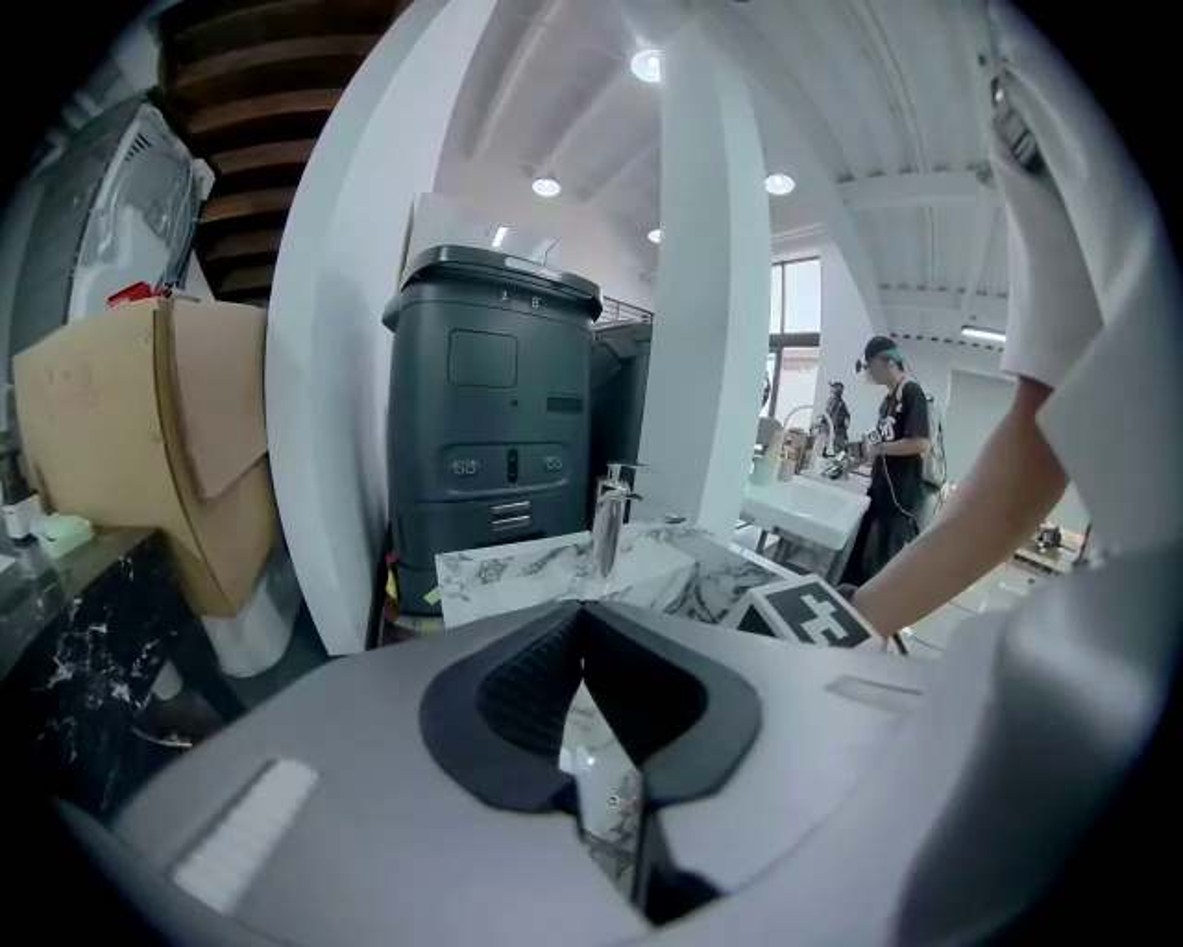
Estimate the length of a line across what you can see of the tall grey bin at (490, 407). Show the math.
Physical size ≈ 52.0 cm
Edges: (389, 431), (590, 431)
Size in pixels = 590 - 389 = 201 px
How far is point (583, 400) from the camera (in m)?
0.766
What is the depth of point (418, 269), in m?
0.454
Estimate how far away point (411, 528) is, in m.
0.602
